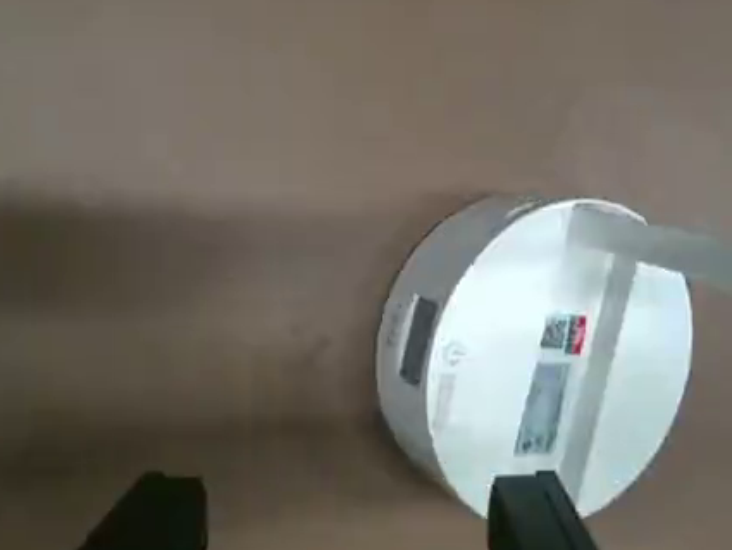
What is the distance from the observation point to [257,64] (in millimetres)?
204

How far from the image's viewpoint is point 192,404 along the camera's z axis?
211mm

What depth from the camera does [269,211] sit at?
21.2 centimetres

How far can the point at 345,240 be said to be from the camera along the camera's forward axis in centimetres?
22.4

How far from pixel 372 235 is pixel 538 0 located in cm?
10.7

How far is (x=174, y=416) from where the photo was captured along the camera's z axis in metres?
0.210

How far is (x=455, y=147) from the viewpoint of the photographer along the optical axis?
0.236m

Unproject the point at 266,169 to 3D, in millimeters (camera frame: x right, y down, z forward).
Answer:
(-31, -33, 210)

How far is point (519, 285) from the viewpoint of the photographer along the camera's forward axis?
21.2cm

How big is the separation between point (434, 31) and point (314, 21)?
4.3 cm

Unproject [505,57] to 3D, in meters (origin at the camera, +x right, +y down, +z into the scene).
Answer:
(0.051, -0.079, 0.239)

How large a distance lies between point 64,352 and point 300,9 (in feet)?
0.408

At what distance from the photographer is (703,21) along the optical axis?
0.906 feet

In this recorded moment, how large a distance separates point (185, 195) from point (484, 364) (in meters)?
0.106

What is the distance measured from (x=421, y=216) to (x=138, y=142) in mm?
96

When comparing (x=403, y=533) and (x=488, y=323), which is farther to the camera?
(x=403, y=533)

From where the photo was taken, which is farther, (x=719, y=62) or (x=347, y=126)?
(x=719, y=62)

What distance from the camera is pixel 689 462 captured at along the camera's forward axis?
31.4 cm

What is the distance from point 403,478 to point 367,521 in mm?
20

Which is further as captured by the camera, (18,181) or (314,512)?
(314,512)

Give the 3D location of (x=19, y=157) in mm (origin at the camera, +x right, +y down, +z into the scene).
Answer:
(-93, -32, 183)

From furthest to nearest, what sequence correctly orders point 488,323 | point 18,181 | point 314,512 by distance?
point 314,512, point 488,323, point 18,181

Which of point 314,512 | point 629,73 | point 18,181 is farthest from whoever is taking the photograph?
point 629,73
